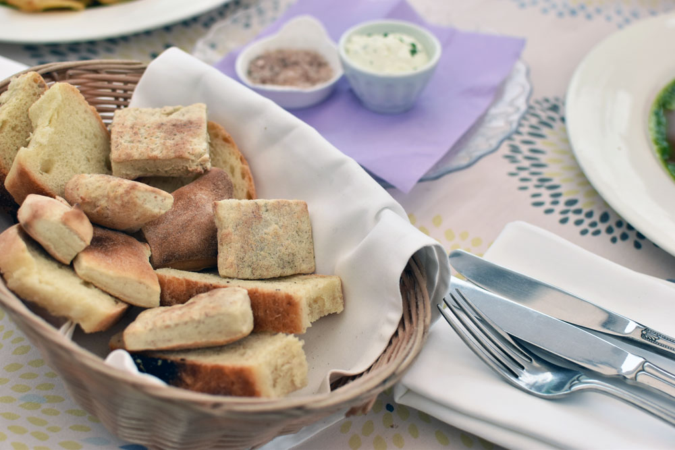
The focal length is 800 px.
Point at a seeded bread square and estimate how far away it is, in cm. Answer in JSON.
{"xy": [263, 238], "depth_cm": 42.8}
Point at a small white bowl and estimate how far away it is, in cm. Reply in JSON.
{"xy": [299, 41], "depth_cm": 63.0}
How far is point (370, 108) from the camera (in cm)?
59.7
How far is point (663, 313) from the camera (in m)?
0.42
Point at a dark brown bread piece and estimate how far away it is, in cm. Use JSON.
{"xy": [190, 225], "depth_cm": 43.4}
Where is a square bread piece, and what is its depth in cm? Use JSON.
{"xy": [193, 322], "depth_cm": 36.3}
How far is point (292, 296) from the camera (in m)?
0.39
